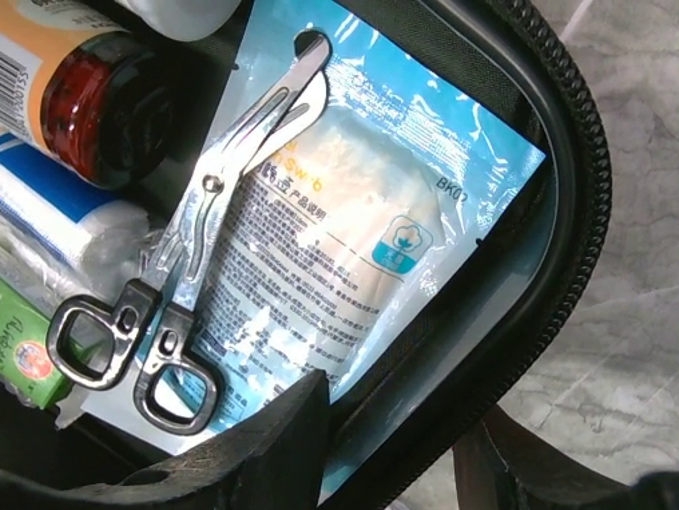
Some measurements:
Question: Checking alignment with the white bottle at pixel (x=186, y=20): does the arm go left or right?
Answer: left

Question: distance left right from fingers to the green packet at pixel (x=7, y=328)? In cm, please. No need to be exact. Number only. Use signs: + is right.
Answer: -14

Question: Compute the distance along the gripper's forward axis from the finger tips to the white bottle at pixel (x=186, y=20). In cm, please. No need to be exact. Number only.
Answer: 7

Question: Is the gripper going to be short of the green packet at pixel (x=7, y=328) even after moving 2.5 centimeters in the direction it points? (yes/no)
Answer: yes

